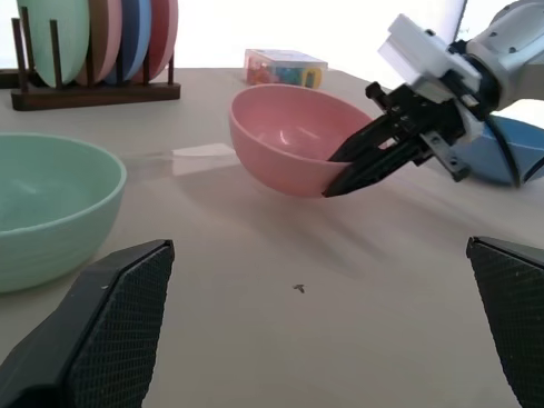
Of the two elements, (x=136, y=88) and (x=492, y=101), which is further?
(x=136, y=88)

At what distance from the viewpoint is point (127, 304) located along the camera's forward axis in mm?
75

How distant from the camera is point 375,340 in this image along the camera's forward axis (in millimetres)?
243

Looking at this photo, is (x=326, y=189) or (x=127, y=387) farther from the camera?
(x=326, y=189)

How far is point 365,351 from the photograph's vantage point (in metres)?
0.235

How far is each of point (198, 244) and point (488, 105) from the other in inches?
9.48

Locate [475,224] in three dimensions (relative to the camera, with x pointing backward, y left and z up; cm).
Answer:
(-39.2, -18.5, -1.8)

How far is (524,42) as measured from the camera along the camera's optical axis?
0.318 meters

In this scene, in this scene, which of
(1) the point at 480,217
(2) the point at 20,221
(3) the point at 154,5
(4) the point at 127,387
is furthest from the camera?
(3) the point at 154,5

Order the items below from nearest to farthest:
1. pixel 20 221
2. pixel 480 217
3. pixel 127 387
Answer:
pixel 127 387 < pixel 20 221 < pixel 480 217

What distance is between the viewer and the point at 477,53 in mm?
326

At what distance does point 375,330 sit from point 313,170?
13.8cm

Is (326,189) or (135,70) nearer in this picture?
(326,189)

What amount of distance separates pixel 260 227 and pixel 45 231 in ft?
0.533

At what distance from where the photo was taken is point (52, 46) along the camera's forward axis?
1.736 ft

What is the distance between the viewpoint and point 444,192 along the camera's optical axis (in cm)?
45.1

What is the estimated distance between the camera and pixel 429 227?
0.373 meters

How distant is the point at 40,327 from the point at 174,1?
56.0 centimetres

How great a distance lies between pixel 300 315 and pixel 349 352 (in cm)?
3.7

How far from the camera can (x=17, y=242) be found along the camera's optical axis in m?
0.213

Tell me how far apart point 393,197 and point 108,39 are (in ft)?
1.256

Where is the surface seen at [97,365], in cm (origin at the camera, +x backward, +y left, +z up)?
(-6.4, 2.5, -2.4)

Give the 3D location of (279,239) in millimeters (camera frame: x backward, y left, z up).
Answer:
(-330, -6, -27)
